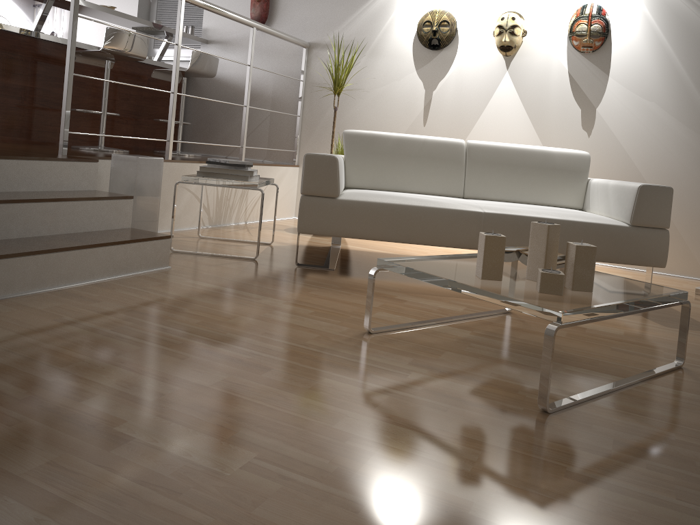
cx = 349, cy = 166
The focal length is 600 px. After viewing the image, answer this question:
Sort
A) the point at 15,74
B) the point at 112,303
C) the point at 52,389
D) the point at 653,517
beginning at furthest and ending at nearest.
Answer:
the point at 15,74 > the point at 112,303 > the point at 52,389 > the point at 653,517

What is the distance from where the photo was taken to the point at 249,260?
3080 mm

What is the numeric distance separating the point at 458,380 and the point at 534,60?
10.2 feet

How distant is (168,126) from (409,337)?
232 cm

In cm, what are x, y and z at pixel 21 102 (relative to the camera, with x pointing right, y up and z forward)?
(-228, 45, 416)

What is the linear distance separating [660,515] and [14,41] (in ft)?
14.4

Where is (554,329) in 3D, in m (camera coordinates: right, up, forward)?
(0.50, -0.40, 1.47)

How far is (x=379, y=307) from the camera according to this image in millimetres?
2363

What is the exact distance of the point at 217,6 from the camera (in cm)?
399

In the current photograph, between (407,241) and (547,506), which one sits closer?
(547,506)

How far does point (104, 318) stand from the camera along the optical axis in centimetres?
191

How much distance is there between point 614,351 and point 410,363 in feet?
2.61

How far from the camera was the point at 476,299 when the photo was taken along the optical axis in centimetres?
265

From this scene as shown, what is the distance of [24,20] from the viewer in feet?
21.5

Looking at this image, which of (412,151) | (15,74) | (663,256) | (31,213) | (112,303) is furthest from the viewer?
(15,74)

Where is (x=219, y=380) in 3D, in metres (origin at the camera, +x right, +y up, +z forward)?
(-0.33, -0.53, 1.50)

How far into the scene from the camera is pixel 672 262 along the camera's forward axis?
12.6 ft

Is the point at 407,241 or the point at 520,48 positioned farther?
the point at 520,48

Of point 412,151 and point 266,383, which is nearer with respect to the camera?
point 266,383

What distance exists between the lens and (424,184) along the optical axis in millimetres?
3460

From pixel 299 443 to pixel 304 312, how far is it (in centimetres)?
99

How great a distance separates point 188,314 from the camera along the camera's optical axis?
2.03 metres

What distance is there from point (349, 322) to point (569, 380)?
74 centimetres
